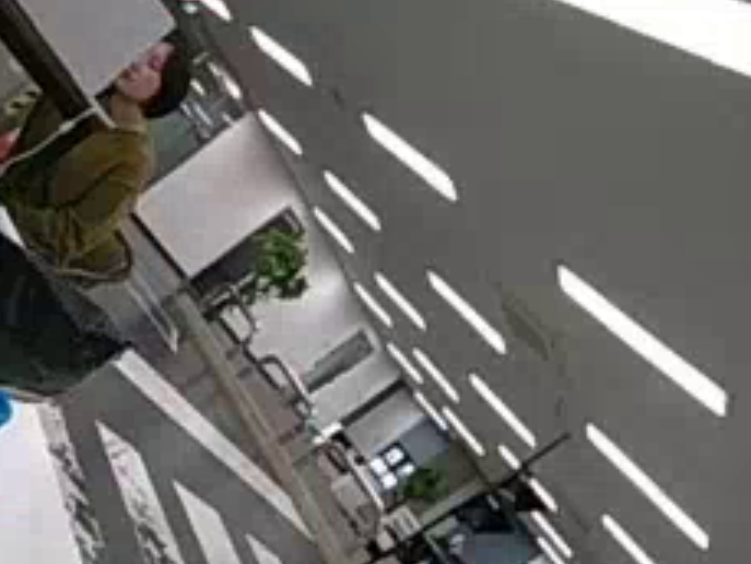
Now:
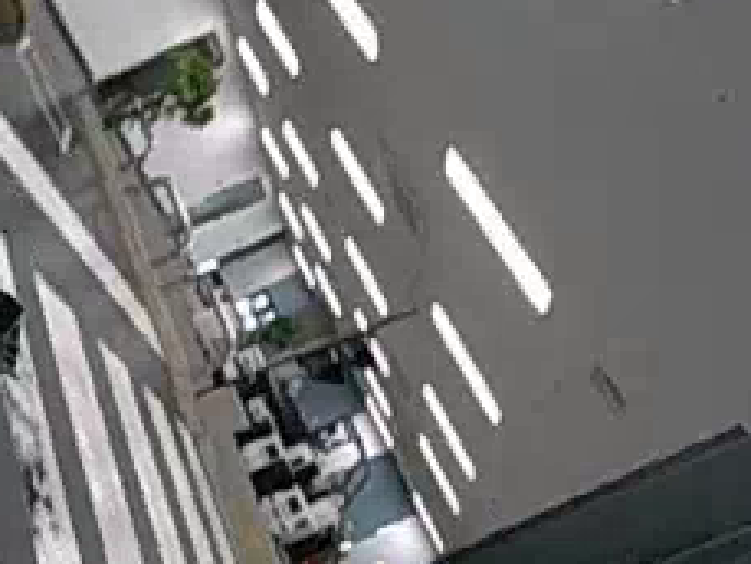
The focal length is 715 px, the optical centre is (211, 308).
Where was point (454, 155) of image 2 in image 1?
[566, 273]
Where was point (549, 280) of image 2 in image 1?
[716, 380]
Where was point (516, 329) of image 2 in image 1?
[696, 438]
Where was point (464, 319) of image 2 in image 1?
[628, 438]
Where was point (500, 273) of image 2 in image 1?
[654, 381]
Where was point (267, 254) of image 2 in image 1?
[389, 405]
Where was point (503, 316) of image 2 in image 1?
[675, 426]
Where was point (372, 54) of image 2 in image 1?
[451, 195]
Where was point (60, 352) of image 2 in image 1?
[212, 556]
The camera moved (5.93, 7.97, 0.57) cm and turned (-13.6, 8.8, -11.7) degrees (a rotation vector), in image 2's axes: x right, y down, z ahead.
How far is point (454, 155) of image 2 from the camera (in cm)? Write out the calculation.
In image 1: (566, 273)
Lens distortion: small
With the camera's turn undone = (566, 273) rotated by (13.6, -8.8, 11.7) degrees = (463, 167)
Disparity in y = 167 - 155 = 12 px
Pixels from centre = 167 - 308 = -141 px
Depth = (focal length * move down - pixels from centre * move ahead) / disparity = (715 * 7.97 - (-141) * 0.57) / 12 = (5698.55 - (-80.37)) / 12 = 5778.92 / 12 = 481.6 cm
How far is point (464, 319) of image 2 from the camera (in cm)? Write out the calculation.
In image 1: (628, 438)
Lens distortion: small
With the camera's turn undone = (628, 438) rotated by (13.6, -8.8, 11.7) degrees = (469, 328)
Disparity in y = 328 - 319 = 9 px, too small to triangulate
Depth ~ 621.3 cm
